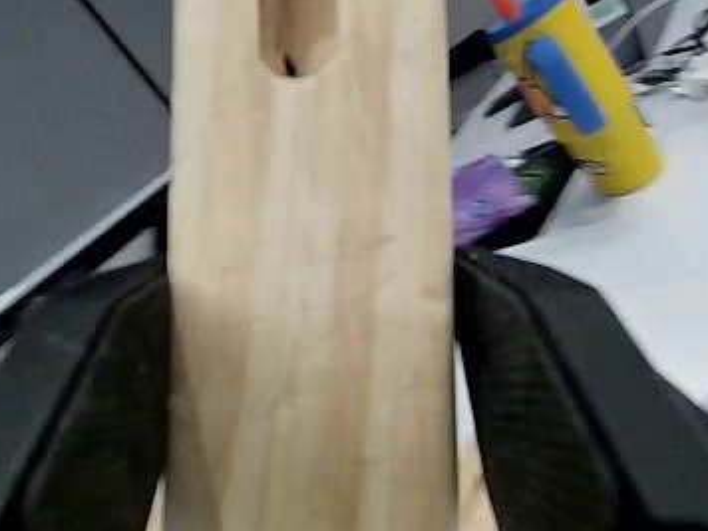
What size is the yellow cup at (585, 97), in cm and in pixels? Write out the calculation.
Real span ≈ 21.0 cm
Opposite edges: (525, 4), (642, 186)
Span in the image = √((642 − 525)² + (186 − 4)²) = 216 px
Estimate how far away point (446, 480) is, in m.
0.079
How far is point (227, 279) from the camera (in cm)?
8.4
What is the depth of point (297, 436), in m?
0.080
